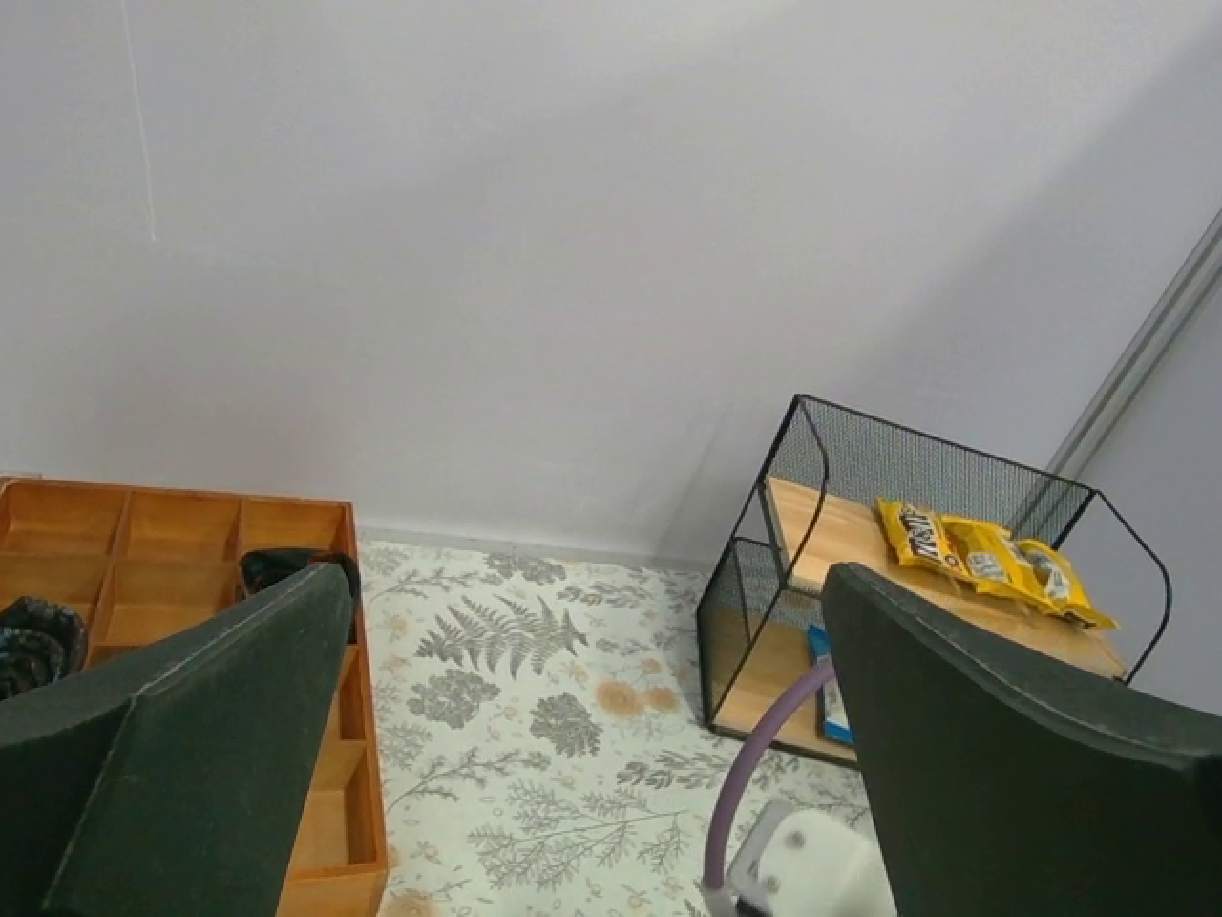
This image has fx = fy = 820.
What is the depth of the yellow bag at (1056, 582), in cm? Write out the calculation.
True span ≈ 9.5 cm
Opposite edges: (1023, 541), (1093, 627)
Span in pixels = √((1093 − 1023)² + (627 − 541)²) = 111 px
Depth = focal length × true span ÷ span in pixels = 820 × 9.5 ÷ 111 = 70.2 cm
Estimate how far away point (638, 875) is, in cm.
55.0
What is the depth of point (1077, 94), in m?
0.709
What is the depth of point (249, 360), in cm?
66.9
